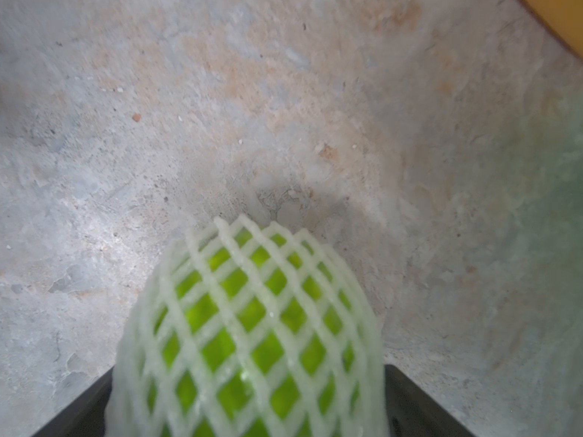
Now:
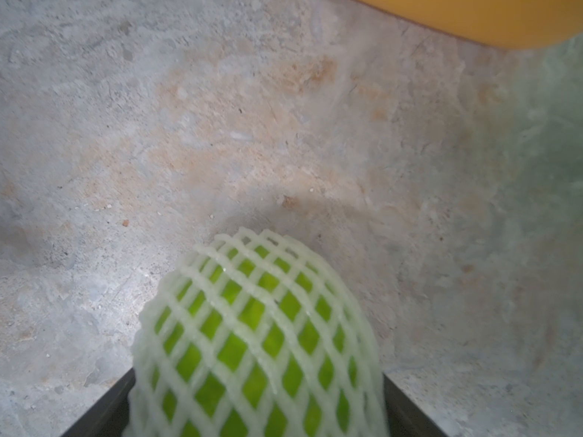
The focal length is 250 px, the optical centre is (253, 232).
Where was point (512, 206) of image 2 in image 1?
[529, 222]
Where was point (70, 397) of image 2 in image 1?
[29, 300]
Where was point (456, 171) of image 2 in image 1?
[494, 172]
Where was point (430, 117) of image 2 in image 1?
[491, 108]
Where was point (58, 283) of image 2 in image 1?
[36, 166]
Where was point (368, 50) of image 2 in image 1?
[460, 9]
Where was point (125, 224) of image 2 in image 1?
[135, 118]
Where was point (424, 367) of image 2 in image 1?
[404, 349]
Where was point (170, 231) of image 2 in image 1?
[188, 144]
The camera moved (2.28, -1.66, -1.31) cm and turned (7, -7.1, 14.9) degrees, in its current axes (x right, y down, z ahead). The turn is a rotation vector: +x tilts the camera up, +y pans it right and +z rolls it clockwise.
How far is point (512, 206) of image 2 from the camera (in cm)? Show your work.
Same point in image 1: (529, 222)
Lens distortion: small
Corrected for the turn = (529, 222) rotated by (-7, 7.1, -14.9) degrees = (593, 168)
Shift in x = 593 - 512 = 81 px
Pixels from centre = 593 - 253 = 340 px
Depth = (focal length * move right - pixels from centre * move ahead) / shift = (250 * 2.28 - 340 * (-1.31)) / 81 = (570 - (-445.4)) / 81 = 1015.4 / 81 = 12.5 cm
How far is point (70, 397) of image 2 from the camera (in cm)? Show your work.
Same point in image 1: (29, 300)
Lens distortion: small, but non-square pixels can throw off triangulation
Estimated depth ≈ 14.4 cm
